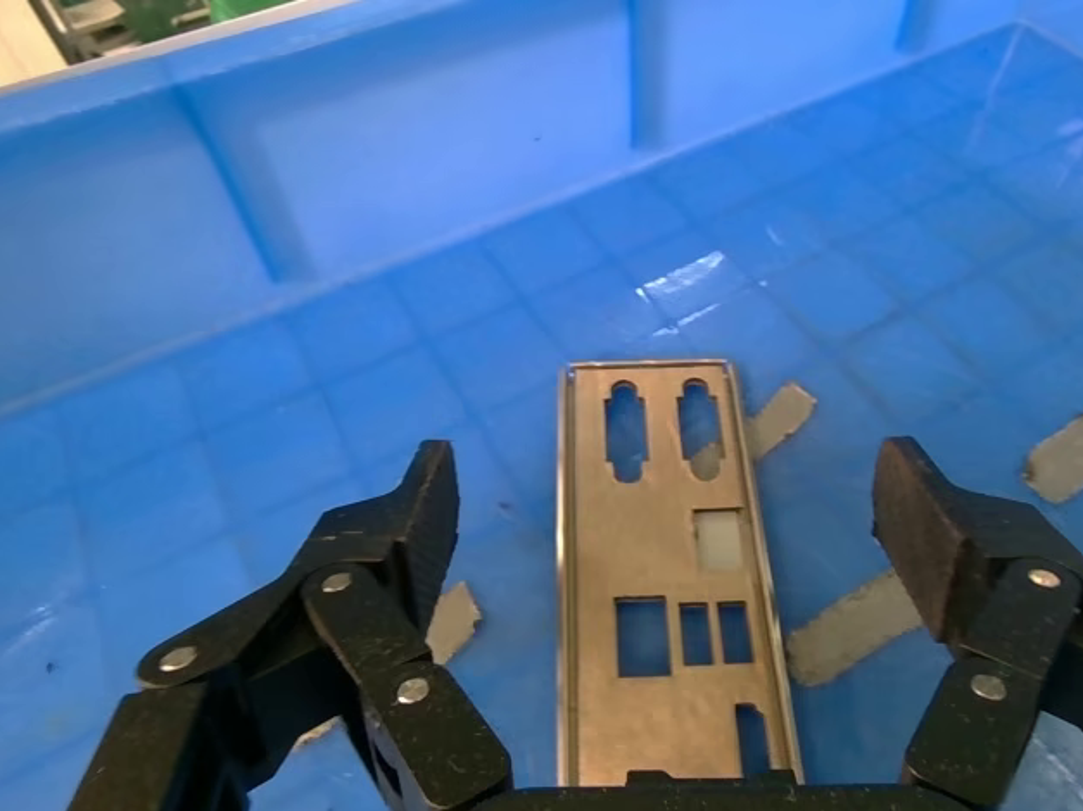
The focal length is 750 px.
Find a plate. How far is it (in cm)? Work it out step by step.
Position in the image: (665, 520)
Opposite edges: (556, 575), (769, 566)
Apparent size = √((769 − 556)² + (575 − 566)²) = 213 px
True size ≈ 6.2 cm
Depth = focal length × true size ÷ apparent size = 750 × 6.2 ÷ 213 = 21.8 cm
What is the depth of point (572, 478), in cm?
24.3
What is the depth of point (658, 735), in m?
0.196
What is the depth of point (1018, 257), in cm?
30.2
